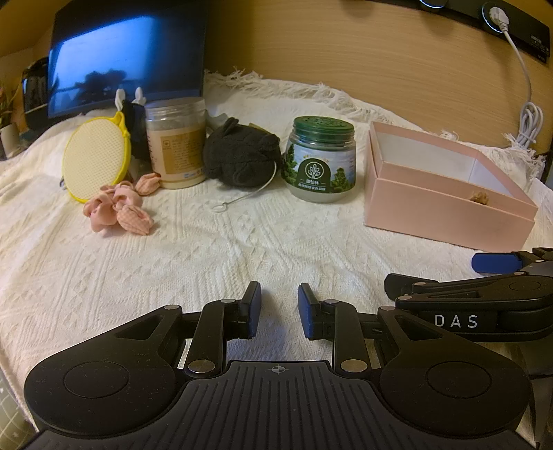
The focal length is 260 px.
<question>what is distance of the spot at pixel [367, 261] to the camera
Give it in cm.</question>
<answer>About 19.7 centimetres from the camera.</answer>
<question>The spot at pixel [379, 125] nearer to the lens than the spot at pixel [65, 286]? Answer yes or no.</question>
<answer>no</answer>
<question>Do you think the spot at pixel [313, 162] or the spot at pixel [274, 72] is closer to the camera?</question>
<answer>Closer: the spot at pixel [313, 162]</answer>
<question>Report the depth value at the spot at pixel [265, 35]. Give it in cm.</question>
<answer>41.6 centimetres.</answer>
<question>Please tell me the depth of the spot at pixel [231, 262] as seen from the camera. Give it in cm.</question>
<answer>About 19.0 centimetres.</answer>
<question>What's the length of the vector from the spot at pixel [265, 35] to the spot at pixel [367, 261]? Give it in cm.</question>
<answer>roughly 48.2 centimetres</answer>
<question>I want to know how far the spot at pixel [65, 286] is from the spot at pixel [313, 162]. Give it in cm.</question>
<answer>Around 25.4 centimetres, point to point.</answer>
